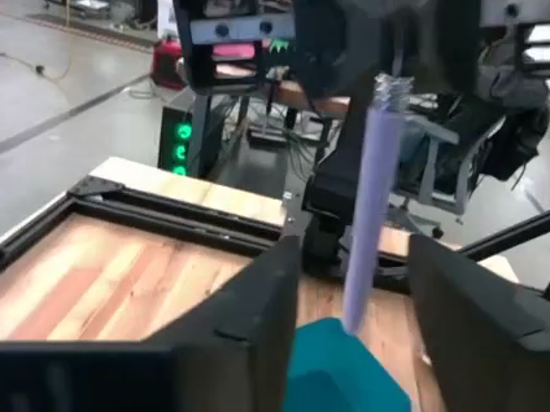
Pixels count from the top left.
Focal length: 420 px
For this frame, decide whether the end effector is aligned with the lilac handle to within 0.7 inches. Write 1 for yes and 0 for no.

0

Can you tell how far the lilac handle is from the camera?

5.2 inches

